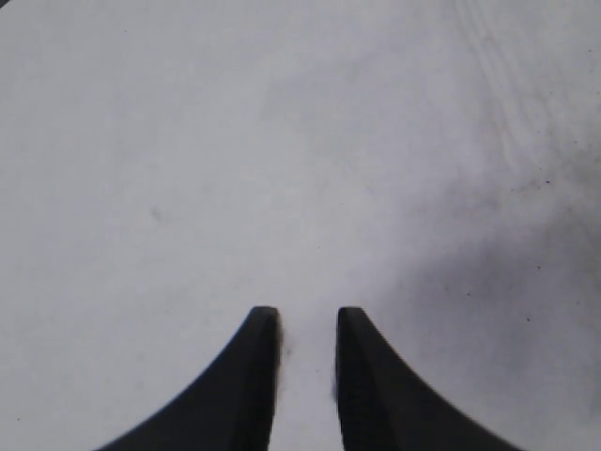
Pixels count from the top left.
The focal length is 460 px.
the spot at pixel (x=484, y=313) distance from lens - 21.4 cm
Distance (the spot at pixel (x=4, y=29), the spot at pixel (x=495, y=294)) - 43.1 cm
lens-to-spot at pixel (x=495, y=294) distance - 21.3 cm
